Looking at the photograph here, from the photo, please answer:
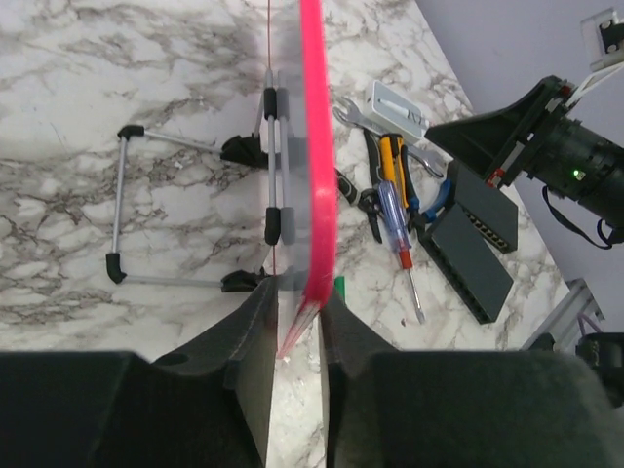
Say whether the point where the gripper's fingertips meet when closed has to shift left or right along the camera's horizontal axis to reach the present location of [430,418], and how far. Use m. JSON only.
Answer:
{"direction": "right", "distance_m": 0.016}

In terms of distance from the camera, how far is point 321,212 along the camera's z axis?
9.4 centimetres

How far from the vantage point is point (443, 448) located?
3.0cm

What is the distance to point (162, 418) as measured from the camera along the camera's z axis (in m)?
0.042

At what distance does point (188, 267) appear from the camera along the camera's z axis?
1.167ft

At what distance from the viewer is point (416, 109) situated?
621 millimetres

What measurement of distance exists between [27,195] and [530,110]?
0.426 m

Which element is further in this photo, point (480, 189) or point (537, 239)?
point (537, 239)

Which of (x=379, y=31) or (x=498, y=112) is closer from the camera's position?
(x=498, y=112)

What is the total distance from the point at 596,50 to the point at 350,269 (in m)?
0.304

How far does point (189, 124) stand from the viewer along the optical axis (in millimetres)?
408

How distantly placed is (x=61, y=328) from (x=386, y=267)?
1.159 feet

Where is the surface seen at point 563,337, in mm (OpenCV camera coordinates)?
(438, 175, 668)

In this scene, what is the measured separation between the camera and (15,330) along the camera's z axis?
27.2 centimetres

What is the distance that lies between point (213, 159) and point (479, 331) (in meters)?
0.436

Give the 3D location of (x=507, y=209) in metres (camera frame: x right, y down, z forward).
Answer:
(0.338, -0.052, 0.668)

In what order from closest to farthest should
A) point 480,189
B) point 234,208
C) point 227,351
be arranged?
point 227,351 → point 234,208 → point 480,189

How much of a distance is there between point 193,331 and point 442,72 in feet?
2.287

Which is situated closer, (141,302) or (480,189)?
(141,302)

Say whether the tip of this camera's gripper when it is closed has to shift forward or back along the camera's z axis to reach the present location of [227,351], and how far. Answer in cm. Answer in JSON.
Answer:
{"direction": "back", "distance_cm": 7.0}

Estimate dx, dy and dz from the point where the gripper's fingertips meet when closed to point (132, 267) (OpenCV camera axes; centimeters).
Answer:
(-15.2, 0.6, 18.0)

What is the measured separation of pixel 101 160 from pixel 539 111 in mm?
389

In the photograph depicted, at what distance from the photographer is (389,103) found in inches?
23.00

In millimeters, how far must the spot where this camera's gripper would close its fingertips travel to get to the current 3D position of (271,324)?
46

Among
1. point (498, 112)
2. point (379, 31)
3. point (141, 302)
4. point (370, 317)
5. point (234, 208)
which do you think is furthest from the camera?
point (379, 31)

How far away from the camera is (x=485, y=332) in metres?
0.560

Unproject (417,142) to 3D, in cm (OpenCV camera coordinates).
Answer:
(17.0, -15.9, 63.1)
